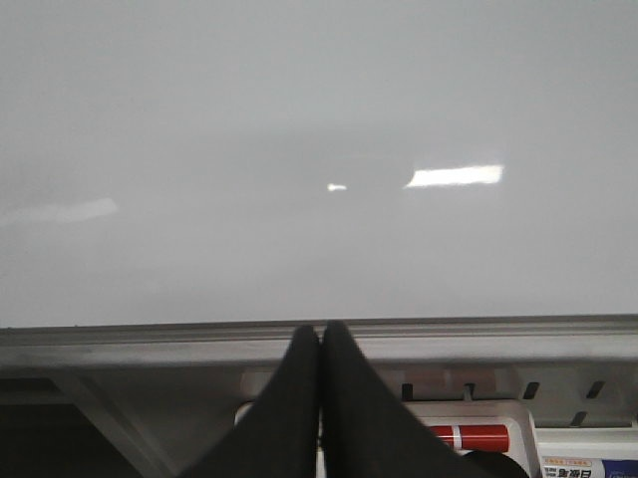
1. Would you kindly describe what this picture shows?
A dark, pointed gripper part is in front of a shiny white surface with a grey metal edge, with an open compartment holding a few items below it.
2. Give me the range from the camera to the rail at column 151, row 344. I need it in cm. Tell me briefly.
The estimated depth of the rail at column 151, row 344 from the camera is 22.7 centimeters.
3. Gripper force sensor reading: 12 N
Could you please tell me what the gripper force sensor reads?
12 N
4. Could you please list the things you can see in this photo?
A glossy white surface, a grey metal edge, a dark gripper part, a red cylindrical object in a tray, and a white and blue labelled item.
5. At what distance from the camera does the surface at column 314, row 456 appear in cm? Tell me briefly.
From the lens, the surface at column 314, row 456 is about 6.6 centimeters away.
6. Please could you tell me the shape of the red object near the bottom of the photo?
Long and cylindrical
